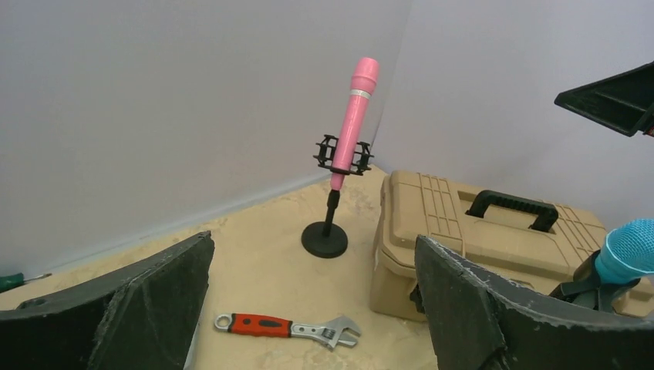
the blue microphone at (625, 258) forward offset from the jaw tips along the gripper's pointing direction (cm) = 7.6
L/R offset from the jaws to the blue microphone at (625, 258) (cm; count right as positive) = 28.8
